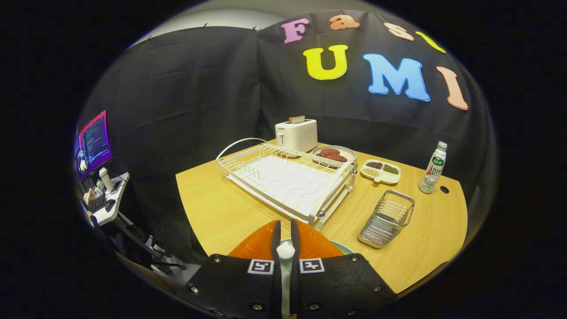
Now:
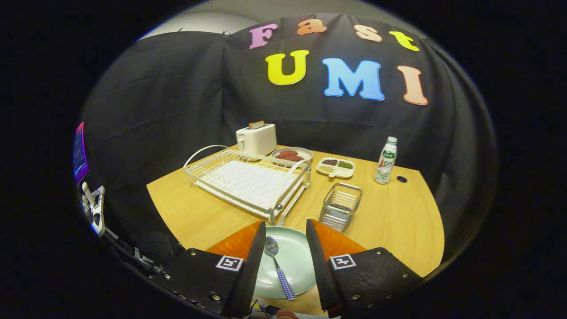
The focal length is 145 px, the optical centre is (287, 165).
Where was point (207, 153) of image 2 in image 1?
[244, 146]
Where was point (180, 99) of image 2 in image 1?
[215, 91]
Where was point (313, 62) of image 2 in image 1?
[354, 58]
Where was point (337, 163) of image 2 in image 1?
[382, 166]
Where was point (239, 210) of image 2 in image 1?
[273, 212]
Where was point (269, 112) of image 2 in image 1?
[310, 107]
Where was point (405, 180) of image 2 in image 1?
[448, 191]
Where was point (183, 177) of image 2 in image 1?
[215, 170]
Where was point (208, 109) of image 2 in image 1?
[246, 103]
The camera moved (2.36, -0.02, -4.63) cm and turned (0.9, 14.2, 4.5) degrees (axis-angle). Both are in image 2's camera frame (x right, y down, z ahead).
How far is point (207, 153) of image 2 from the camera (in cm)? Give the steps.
Match in image 1: (244, 146)
Lens distortion: too large to triangulate
Estimated depth: about 102.0 cm
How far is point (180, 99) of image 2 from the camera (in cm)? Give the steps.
Match in image 1: (215, 91)
Lens distortion: too large to triangulate
Estimated depth: about 66.8 cm
